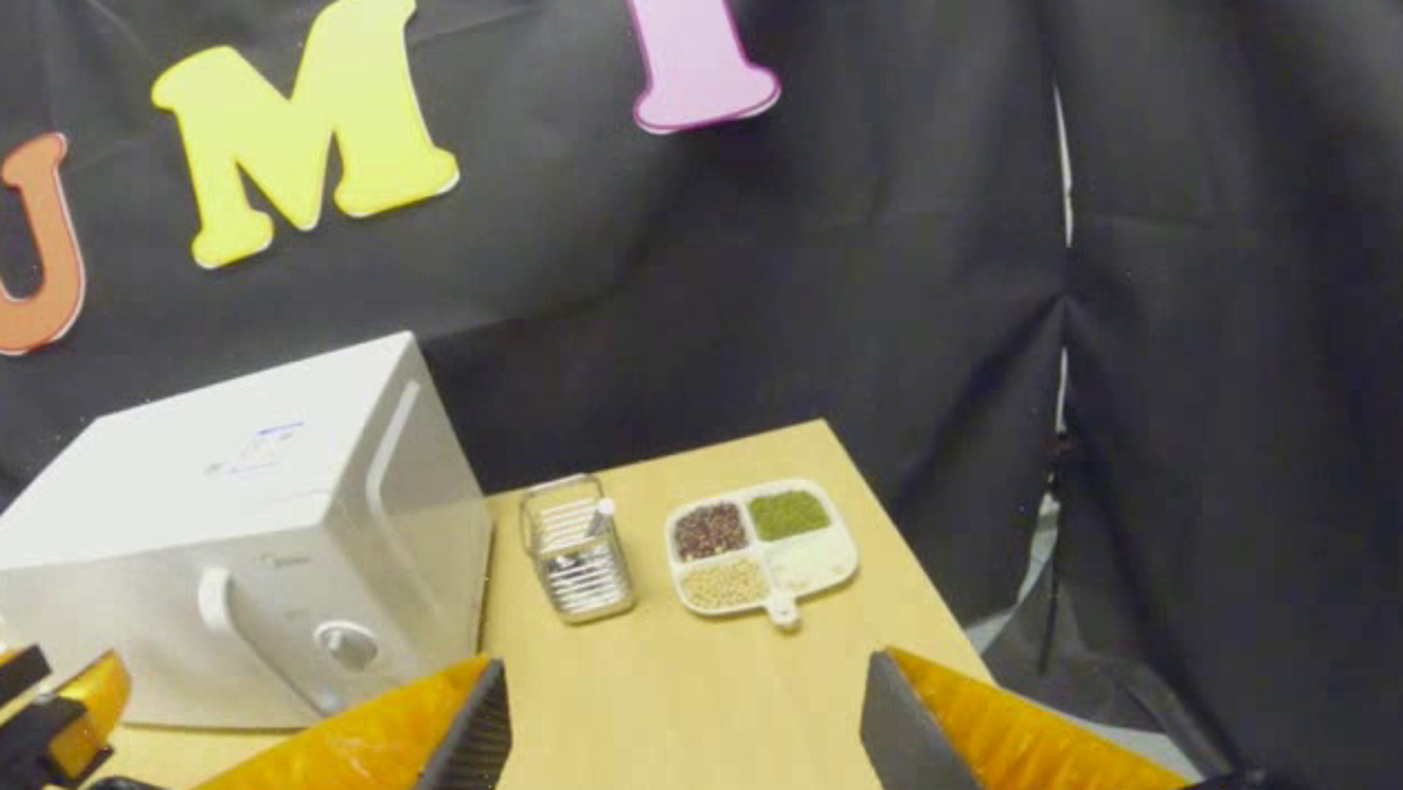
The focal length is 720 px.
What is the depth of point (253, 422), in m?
0.522
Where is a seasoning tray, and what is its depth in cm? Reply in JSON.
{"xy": [763, 547], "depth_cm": 60.8}
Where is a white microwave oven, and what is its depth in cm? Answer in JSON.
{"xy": [248, 536], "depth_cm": 36.9}
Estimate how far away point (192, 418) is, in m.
0.562
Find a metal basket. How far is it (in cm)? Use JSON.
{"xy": [565, 509], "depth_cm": 63.4}
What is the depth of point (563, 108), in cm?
75.4
